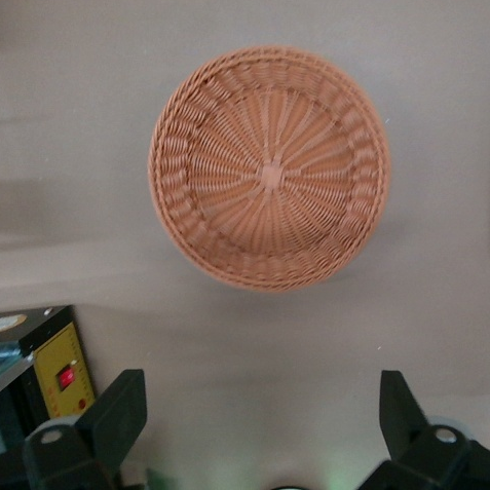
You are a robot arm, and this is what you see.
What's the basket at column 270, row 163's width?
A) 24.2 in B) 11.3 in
B
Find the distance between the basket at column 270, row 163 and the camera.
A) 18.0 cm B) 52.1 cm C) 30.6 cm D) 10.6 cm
B
